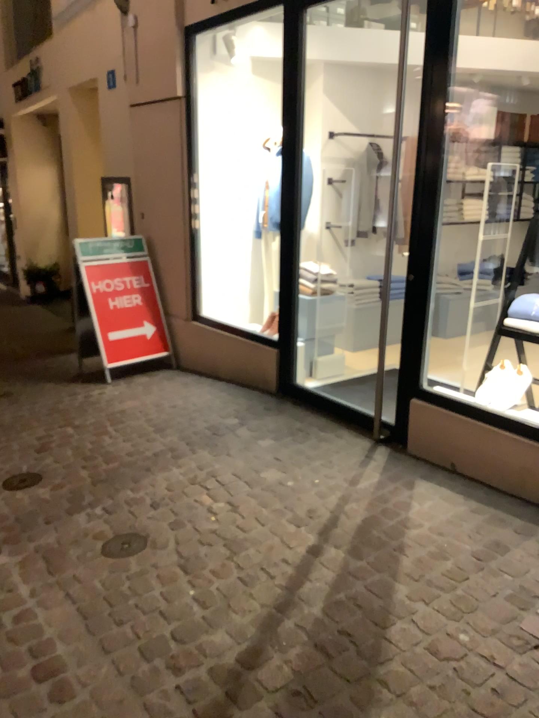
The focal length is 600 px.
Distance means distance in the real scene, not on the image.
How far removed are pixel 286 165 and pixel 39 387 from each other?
8.63 feet

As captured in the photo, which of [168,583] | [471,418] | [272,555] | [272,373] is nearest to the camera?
[168,583]

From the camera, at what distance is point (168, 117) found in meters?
4.85

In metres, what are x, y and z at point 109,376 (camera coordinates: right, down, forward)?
(-1.32, 0.21, 5.00)

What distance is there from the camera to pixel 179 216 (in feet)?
15.9

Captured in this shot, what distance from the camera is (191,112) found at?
461 cm

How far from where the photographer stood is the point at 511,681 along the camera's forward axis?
175cm

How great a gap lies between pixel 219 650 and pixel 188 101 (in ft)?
13.0

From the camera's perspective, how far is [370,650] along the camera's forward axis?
1.88 m

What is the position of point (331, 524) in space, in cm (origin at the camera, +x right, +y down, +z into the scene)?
(27, 76, 262)

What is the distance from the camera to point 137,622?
2.05m

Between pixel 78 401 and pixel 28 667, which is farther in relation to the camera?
pixel 78 401

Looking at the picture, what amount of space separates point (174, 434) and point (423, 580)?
189 cm

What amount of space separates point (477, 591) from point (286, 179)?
2644 millimetres

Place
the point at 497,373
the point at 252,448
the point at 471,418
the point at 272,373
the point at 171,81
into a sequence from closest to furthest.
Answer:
the point at 471,418 → the point at 497,373 → the point at 252,448 → the point at 272,373 → the point at 171,81

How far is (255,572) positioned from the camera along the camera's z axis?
7.57 feet

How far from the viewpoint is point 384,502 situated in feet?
9.15

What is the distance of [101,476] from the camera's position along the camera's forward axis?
316 cm

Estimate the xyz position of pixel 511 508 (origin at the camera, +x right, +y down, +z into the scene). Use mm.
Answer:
(1090, 704, 2707)

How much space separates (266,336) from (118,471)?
1607mm

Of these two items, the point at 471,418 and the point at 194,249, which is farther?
the point at 194,249

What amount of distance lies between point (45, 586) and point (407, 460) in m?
1.87

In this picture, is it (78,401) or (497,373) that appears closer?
(497,373)
